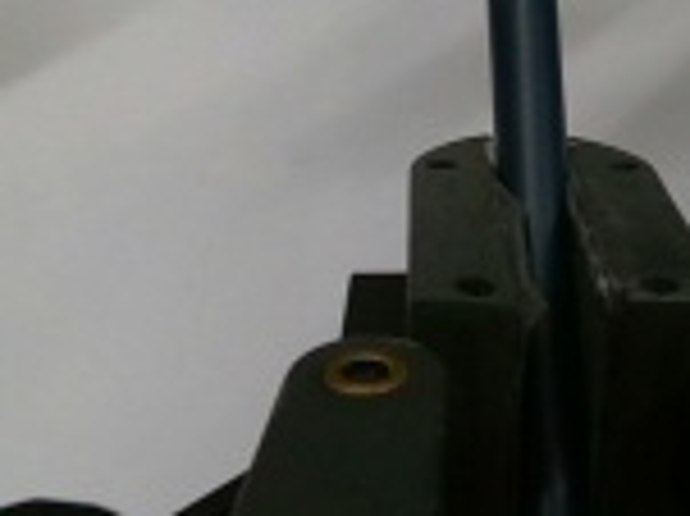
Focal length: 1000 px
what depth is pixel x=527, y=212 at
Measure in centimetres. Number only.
9.2
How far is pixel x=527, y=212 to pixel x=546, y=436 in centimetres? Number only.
2.1
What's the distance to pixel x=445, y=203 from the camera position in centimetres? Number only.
9.3
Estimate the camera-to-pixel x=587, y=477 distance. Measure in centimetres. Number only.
8.4
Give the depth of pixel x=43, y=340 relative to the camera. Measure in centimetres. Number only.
17.8
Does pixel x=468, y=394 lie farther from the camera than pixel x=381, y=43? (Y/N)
N.
